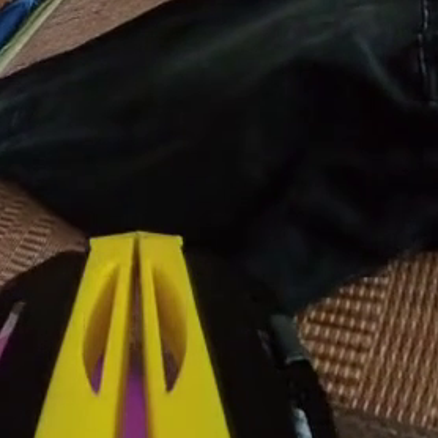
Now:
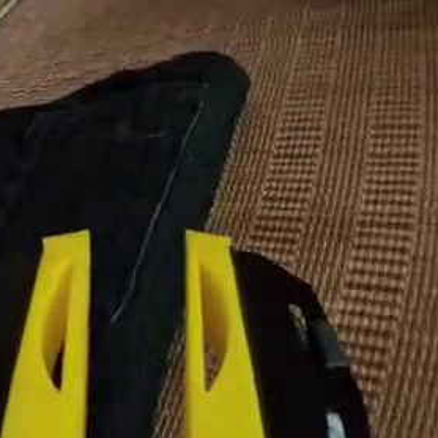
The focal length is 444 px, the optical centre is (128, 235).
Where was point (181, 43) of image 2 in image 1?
out of view
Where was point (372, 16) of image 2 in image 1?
out of view
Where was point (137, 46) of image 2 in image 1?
out of view
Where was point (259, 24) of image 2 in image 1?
out of view
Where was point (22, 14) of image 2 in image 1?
out of view
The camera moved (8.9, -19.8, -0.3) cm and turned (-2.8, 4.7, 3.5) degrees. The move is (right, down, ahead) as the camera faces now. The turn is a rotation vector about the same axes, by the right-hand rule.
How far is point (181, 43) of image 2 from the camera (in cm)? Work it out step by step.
Same point in image 1: out of view, so can't triangulate
Estimated depth ≈ 47.5 cm
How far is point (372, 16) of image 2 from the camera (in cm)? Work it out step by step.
Same point in image 1: out of view, so can't triangulate
Estimated depth ≈ 34.1 cm
